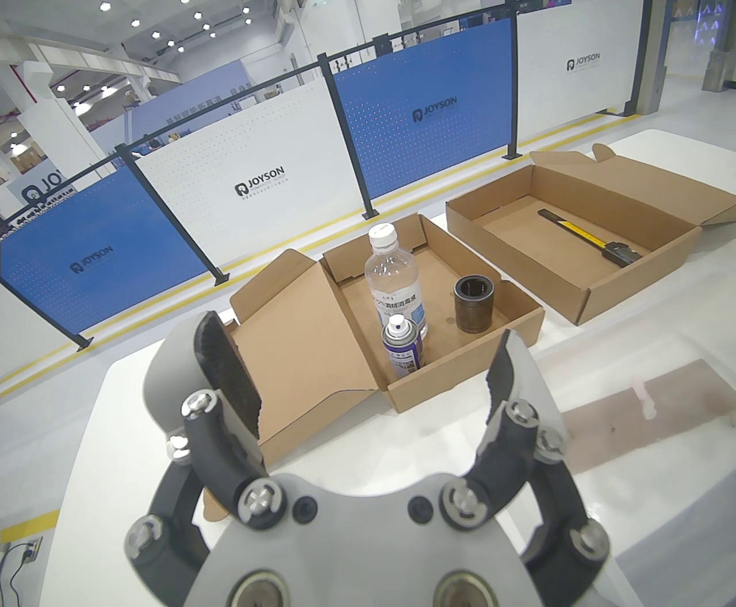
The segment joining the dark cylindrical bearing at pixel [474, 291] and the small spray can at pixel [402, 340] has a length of 14.5 centimetres.
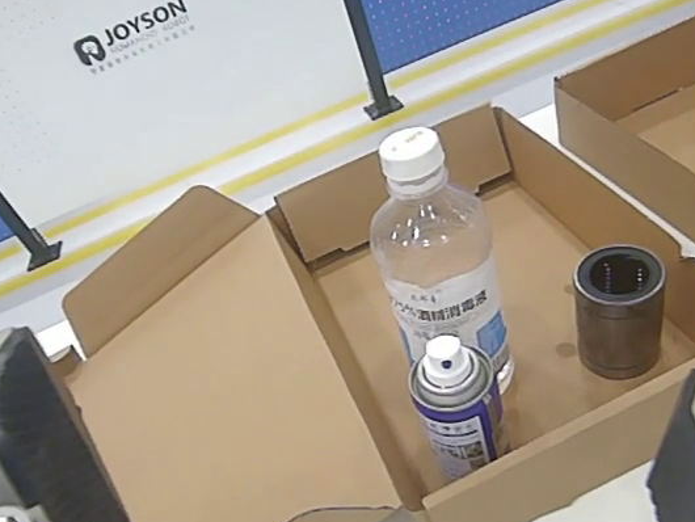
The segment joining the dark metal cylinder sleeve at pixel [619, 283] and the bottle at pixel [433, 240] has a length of 13.7 centimetres.
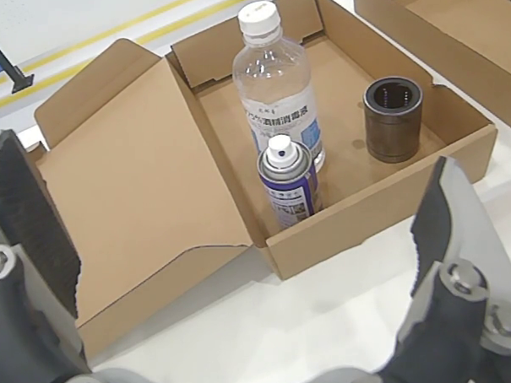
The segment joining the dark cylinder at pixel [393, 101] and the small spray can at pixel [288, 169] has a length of 14.4 centimetres.
